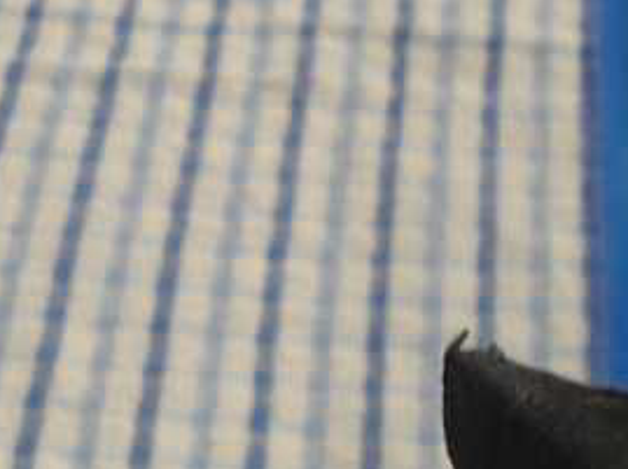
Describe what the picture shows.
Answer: A blurry close-up of pale cloth-like material with blue stripes, a solid blue area along the right edge, and a dark, rough-edged object at the lower right.
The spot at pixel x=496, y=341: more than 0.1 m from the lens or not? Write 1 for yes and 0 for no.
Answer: 1
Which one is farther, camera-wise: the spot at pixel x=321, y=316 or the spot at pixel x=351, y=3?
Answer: the spot at pixel x=351, y=3
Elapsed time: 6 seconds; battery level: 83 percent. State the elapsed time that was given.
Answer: 6 seconds
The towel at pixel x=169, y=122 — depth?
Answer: 0.402 m
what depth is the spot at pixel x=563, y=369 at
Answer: 0.359 m
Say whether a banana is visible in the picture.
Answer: No, there isn't one.
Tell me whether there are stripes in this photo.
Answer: Yes, there are stripes running across the pale surface.
